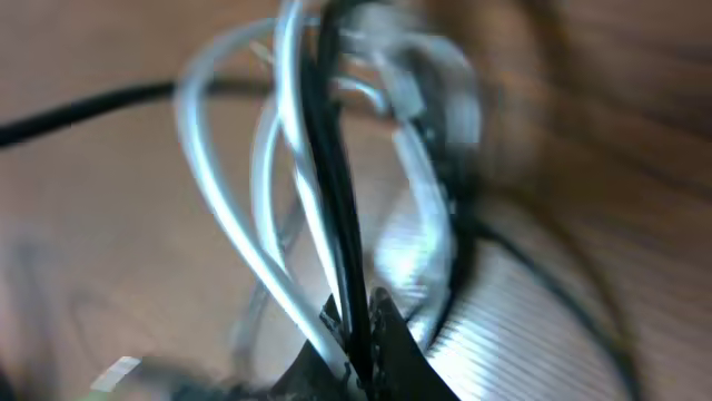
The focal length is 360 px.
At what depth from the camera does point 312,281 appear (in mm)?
180

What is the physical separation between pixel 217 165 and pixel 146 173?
65 millimetres

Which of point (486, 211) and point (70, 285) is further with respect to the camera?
point (70, 285)

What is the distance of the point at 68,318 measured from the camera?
304 mm

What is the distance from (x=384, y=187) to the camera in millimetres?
151

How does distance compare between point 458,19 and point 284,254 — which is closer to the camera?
point 458,19

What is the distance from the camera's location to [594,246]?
0.386 ft

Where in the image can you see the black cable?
(333,177)

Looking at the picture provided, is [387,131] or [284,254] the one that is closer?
[387,131]

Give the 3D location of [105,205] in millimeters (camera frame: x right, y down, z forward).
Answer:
(-178, 5, 257)

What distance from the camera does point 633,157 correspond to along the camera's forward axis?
0.363ft

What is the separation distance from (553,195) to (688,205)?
0.035 metres

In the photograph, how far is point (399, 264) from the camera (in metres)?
0.151

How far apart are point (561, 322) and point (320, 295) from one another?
0.337ft

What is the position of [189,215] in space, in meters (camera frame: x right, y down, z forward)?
(-0.096, 0.010, 0.213)

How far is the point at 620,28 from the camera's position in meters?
0.109

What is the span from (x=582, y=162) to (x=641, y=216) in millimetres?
24

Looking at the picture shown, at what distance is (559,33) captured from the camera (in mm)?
116
